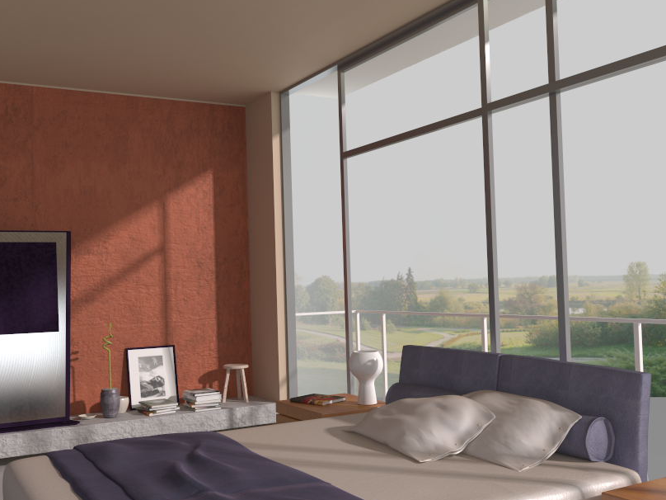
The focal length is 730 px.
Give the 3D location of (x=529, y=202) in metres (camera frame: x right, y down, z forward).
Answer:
(6.07, -1.46, 22.98)

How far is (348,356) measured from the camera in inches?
234

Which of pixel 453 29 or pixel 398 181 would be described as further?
pixel 398 181

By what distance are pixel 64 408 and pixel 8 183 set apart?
6.45 feet

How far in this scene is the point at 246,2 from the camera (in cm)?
467

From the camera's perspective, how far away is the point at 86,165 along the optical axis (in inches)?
254

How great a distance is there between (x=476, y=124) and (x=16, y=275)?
63.6 feet

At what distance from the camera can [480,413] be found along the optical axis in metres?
3.40

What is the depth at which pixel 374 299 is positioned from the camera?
77.3ft

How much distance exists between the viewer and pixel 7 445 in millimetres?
5461

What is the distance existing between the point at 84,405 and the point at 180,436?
9.92 feet

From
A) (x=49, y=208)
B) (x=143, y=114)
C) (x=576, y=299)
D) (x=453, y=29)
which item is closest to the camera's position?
(x=453, y=29)

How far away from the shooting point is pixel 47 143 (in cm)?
630

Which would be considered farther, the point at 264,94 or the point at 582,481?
the point at 264,94

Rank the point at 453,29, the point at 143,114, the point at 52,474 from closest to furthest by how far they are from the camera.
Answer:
the point at 52,474 → the point at 453,29 → the point at 143,114

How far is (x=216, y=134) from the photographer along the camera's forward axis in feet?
23.4

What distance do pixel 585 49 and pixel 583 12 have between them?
113 cm

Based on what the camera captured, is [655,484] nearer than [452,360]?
Yes

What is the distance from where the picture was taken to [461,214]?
916 inches

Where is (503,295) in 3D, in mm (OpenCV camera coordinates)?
(5281, 1425, 22983)

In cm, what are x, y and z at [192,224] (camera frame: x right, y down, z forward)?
(-135, -25, 695)

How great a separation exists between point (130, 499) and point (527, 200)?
21.6 m

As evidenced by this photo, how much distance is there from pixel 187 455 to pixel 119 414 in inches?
130
